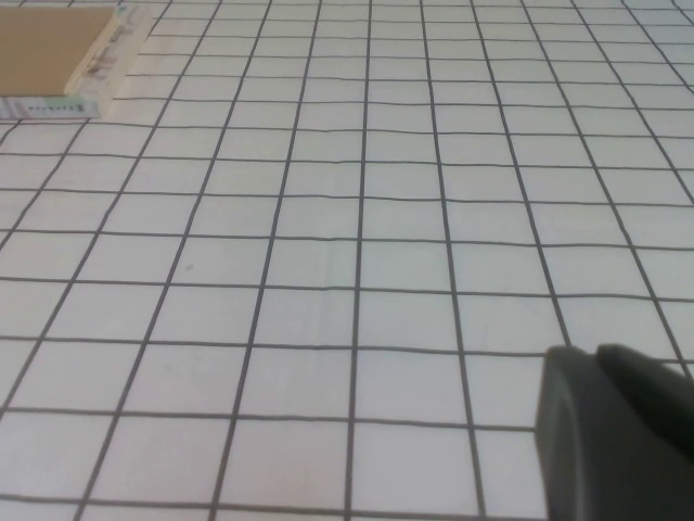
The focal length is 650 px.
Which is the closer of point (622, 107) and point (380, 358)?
point (380, 358)

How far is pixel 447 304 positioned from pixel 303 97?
0.762 ft

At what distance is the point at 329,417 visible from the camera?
0.268 meters

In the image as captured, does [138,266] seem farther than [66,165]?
No

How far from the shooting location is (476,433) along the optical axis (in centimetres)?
26.1

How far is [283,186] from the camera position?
394 mm

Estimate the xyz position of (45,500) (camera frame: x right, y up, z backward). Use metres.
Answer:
(-0.107, -0.085, -0.242)

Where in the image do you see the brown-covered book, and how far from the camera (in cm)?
[54,50], 49.2 cm

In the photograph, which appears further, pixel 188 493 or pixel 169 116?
pixel 169 116

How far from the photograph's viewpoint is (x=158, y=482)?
0.247 m

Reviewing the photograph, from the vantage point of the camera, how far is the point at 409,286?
0.326m

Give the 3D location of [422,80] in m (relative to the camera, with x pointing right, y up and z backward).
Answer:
(0.064, 0.142, -0.498)

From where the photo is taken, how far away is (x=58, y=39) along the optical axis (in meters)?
0.504

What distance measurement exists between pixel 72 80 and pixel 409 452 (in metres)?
0.358

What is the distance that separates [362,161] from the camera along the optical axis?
41.4cm

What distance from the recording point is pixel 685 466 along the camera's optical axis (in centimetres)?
7.7

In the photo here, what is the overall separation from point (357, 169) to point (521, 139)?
113 mm

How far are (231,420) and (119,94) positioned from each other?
31.3 cm
